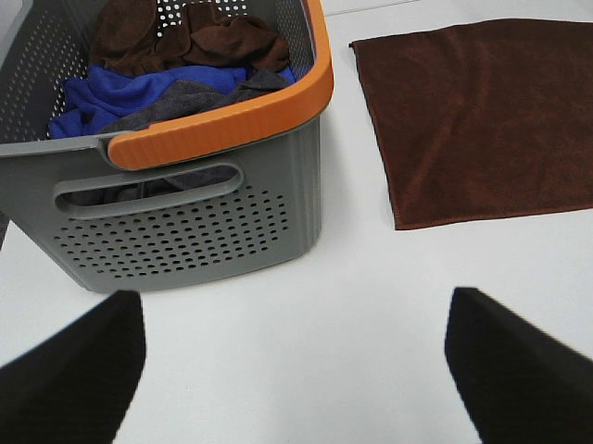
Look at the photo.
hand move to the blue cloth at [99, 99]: 18.8 cm to the left, then 0.6 cm up, then 36.3 cm forward
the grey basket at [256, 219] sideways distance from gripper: 2.7 cm to the left
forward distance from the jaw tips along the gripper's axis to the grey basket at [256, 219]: 22.6 cm
